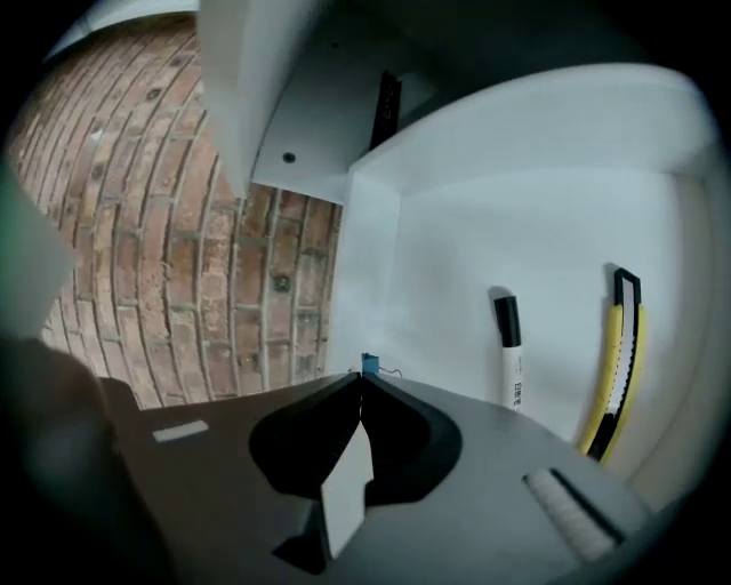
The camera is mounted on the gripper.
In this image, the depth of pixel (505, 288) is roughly 4.7 inches.
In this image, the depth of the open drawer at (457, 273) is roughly 6.1 inches.
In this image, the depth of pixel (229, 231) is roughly 9.5 inches.
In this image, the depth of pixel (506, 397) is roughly 4.1 inches.
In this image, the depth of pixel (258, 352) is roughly 12.1 inches.
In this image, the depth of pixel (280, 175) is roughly 6.2 inches.
